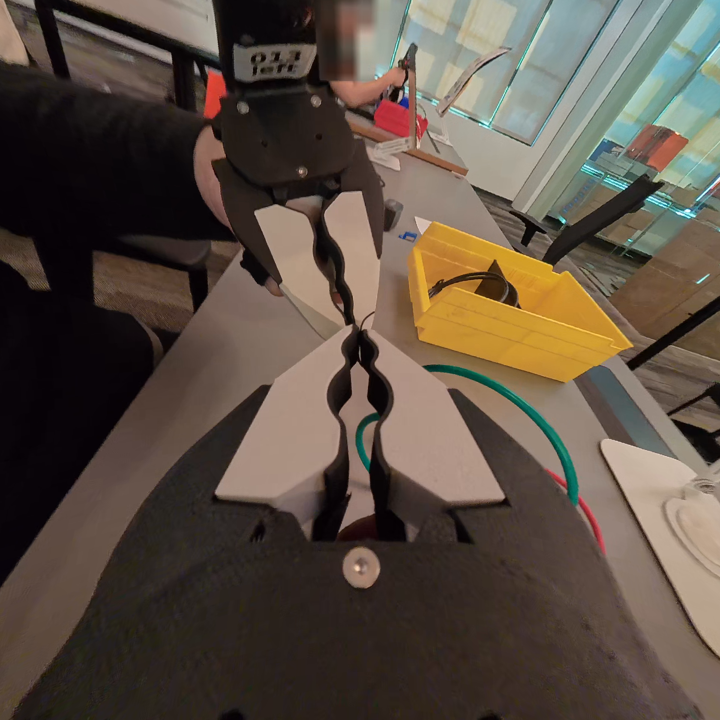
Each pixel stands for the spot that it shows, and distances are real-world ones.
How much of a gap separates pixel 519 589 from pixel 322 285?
15.2 centimetres

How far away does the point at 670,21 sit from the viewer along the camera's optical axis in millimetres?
3226

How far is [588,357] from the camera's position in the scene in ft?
1.445

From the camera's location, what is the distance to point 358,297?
0.572ft

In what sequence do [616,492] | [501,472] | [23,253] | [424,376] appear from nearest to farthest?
[501,472] < [424,376] < [616,492] < [23,253]

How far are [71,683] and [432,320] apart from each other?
40.7 centimetres

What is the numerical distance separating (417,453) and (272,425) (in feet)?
0.127

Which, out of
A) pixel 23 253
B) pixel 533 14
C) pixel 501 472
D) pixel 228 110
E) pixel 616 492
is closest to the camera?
pixel 501 472

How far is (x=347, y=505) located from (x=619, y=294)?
3.866 metres

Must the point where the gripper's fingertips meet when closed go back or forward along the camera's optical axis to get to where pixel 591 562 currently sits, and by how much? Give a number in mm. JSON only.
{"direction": "back", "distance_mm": 98}

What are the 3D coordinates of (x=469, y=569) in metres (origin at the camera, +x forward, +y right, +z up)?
(0.049, 0.018, -0.034)

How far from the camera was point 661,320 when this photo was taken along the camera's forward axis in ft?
8.553

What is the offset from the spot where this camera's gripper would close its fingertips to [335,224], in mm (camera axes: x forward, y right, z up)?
(21, -14, 63)

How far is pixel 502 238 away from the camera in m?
1.108

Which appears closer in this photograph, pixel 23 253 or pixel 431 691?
pixel 431 691

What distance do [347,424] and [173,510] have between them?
0.253 metres

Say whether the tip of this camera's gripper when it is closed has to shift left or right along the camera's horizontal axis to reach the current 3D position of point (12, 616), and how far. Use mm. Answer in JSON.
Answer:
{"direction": "left", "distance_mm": 187}

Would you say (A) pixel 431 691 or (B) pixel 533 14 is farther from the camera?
(B) pixel 533 14

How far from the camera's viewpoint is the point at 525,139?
14.029 ft

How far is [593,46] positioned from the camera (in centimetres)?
358.4

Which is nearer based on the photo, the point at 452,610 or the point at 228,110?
the point at 452,610

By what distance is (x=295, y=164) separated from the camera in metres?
0.165

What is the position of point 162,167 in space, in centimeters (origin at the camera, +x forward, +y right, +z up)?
(22.6, -14.8, 14.4)

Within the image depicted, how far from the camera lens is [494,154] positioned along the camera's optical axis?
171.91 inches

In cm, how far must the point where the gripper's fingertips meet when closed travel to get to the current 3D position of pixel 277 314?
26.3

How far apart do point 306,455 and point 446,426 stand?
0.037 meters

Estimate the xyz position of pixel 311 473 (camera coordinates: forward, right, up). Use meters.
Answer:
(0.068, -0.011, -0.026)
